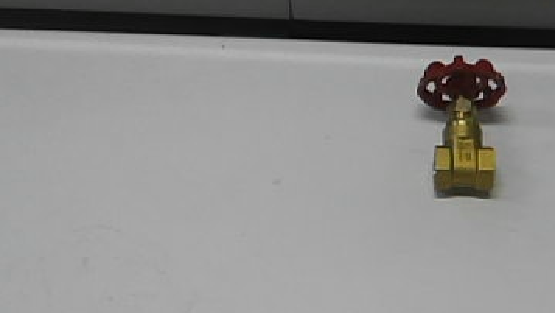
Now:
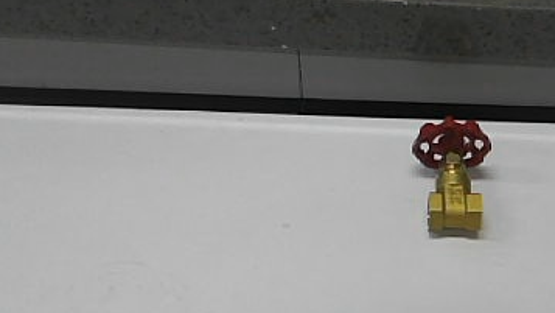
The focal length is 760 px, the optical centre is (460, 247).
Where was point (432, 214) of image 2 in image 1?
[439, 172]
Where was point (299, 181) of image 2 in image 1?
[290, 125]
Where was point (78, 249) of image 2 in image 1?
[46, 211]
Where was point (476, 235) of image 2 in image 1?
[488, 195]
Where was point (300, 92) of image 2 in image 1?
[289, 13]
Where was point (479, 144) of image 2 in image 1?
[493, 84]
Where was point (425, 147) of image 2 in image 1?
[431, 87]
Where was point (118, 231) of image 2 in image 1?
[90, 188]
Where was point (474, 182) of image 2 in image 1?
[487, 130]
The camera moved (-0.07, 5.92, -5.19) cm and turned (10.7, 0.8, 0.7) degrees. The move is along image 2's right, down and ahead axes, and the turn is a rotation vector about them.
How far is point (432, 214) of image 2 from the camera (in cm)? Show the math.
Same point in image 1: (439, 172)
Lens distortion: small
With the camera's turn undone = (439, 172) rotated by (-10.7, -0.8, -0.7) degrees = (428, 315)
Shift in y = 315 - 214 = 101 px
Pixels from centre = 315 - 247 = 68 px
Depth = (focal length · move down - pixels from centre · move ahead) / shift = (760 · 5.92 - 68 · (-5.19)) / 101 = (4499.2 - (-352.92)) / 101 = 4852.12 / 101 = 48.0 cm
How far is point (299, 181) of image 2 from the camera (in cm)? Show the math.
Same point in image 1: (290, 125)
Lens distortion: small
With the camera's turn undone = (290, 125) rotated by (-10.7, -0.8, -0.7) degrees = (280, 270)
Shift in y = 270 - 181 = 89 px
Pixels from centre = 270 - 247 = 23 px
Depth = (focal length · move down - pixels from centre · move ahead) / shift = (760 · 5.92 - 23 · (-5.19)) / 89 = (4499.2 - (-119.37)) / 89 = 4618.57 / 89 = 51.9 cm
